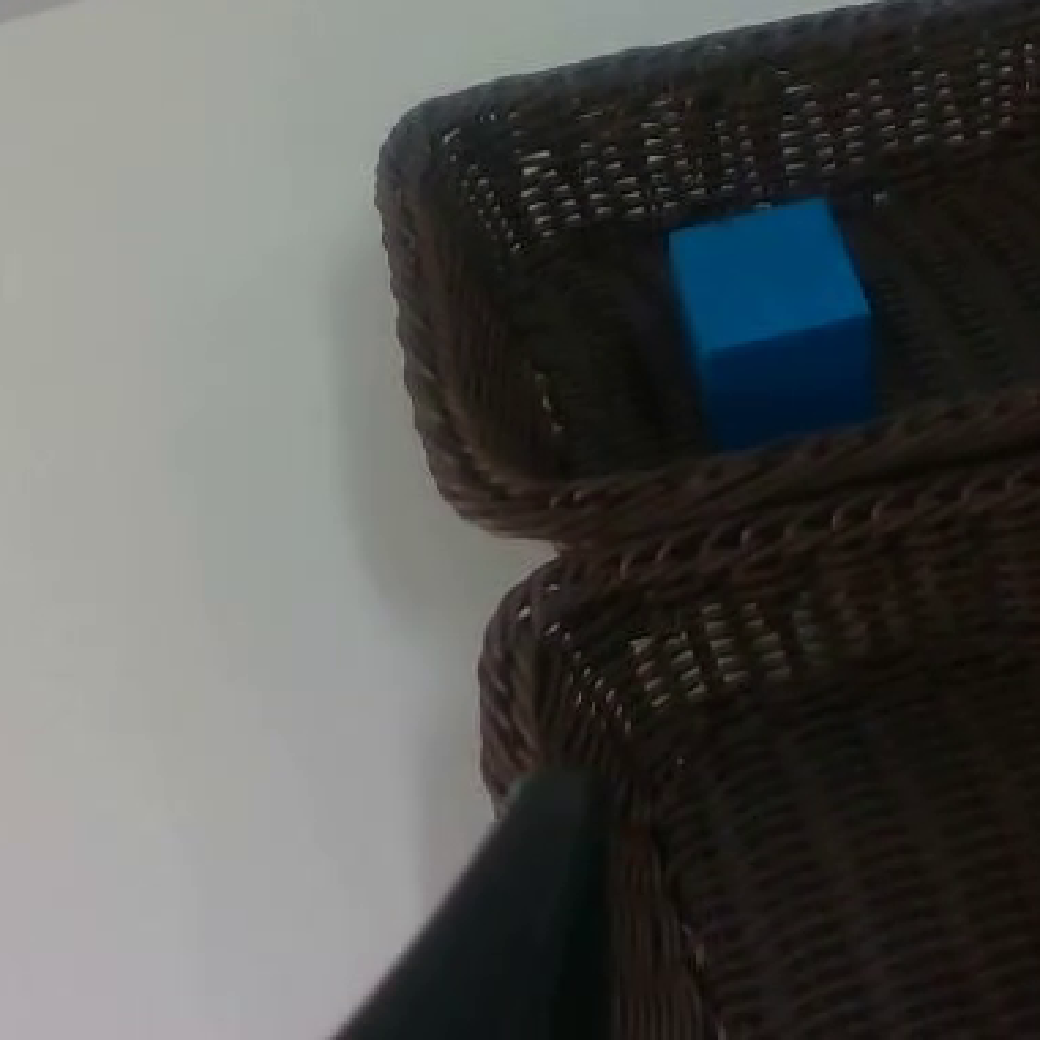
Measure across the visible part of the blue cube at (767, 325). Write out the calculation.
Real size ≈ 5.1 cm
Edge pixels: (690, 343), (866, 303)
Size in the image = √((866 - 690)² + (343 - 303)²) = 180 px
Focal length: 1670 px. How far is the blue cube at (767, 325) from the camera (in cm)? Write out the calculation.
Depth = focal length · real size / size in the image = 1670 · 5.1 / 180 = 47.3 cm
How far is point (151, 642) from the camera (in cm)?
49.0
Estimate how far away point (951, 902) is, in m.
0.412
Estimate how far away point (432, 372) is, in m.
0.463
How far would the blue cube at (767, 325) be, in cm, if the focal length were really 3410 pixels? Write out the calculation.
Depth = focal length · real size / size in the image = 3410 · 5.1 / 180 = 96.6 cm
